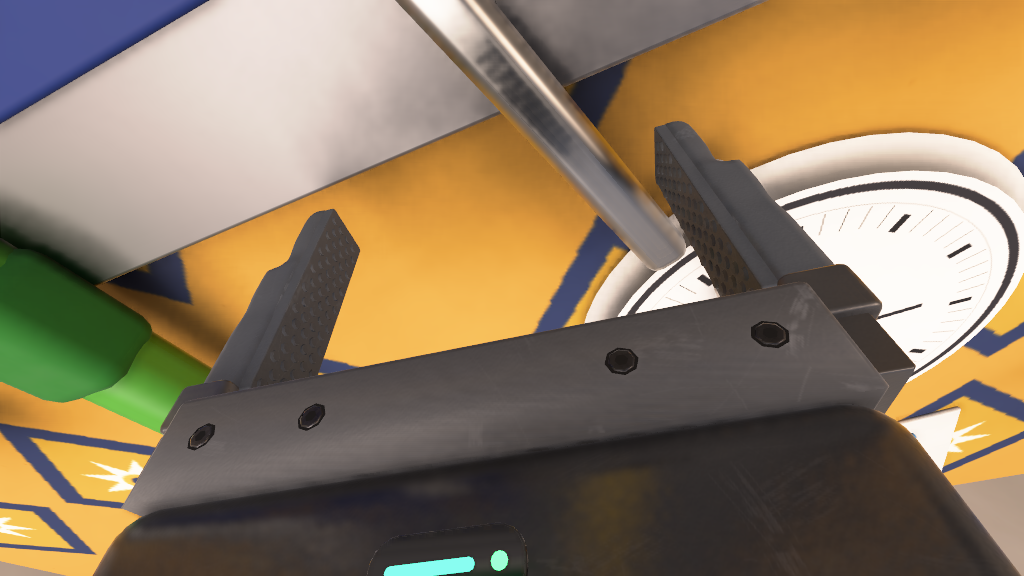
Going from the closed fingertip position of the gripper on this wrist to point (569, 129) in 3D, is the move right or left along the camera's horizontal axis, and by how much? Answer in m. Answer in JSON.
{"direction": "right", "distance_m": 0.024}

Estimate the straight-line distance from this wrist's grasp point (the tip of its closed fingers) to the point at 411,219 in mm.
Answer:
55

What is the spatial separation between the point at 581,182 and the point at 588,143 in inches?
0.53

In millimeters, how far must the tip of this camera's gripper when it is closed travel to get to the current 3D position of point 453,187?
36

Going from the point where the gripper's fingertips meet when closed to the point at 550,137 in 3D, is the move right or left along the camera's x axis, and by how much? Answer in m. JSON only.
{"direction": "right", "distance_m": 0.018}

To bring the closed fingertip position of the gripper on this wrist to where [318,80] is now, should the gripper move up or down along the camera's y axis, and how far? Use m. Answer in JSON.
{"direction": "up", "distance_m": 0.031}

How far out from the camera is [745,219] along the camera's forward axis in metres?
0.095

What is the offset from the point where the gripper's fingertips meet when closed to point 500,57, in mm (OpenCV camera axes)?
(3, -29, -35)

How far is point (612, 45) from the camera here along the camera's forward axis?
12.9cm

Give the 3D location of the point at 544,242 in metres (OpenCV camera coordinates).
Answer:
(0.015, -0.021, 0.202)

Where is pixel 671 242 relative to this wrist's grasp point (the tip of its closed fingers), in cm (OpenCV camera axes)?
(6.7, 1.6, 1.2)

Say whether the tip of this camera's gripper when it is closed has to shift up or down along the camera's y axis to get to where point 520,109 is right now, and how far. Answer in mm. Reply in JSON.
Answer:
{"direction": "up", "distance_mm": 19}

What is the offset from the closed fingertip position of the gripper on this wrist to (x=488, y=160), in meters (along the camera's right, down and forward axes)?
(-0.003, -0.018, 0.022)

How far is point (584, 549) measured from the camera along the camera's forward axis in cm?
4.7

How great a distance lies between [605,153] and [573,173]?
12 mm

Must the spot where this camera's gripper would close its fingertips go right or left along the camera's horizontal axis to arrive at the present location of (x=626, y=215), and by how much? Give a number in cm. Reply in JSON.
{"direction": "right", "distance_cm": 4.7}

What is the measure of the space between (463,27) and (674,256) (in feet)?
0.357

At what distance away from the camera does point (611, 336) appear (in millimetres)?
67

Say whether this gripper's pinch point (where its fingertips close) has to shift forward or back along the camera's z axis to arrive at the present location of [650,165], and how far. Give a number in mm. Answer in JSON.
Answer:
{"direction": "forward", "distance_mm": 26}

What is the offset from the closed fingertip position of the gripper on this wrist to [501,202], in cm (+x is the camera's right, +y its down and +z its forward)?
(0.2, -0.4, 3.5)
